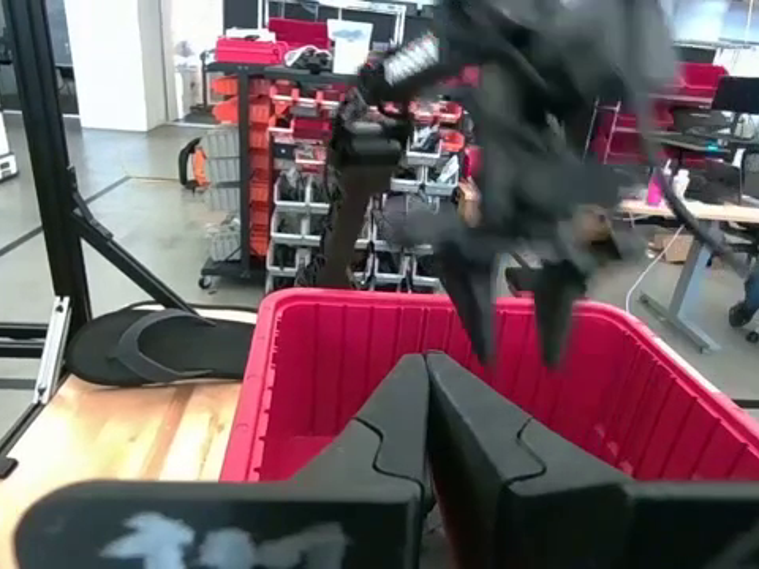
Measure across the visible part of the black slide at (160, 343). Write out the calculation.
True size: about 10.2 cm
Opposite edges: (160, 310), (160, 383)
Apparent size = 383 - 310 = 73 px
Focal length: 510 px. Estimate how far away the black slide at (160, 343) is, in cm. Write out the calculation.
Distance from the camera = focal length * true size / apparent size = 510 * 10.2 / 73 = 71.3 cm
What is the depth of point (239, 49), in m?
2.338
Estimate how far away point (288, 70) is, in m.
2.143
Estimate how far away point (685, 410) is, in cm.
48.4
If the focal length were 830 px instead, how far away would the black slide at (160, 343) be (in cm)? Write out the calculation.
Distance from the camera = focal length * true size / apparent size = 830 * 10.2 / 73 = 116.0 cm
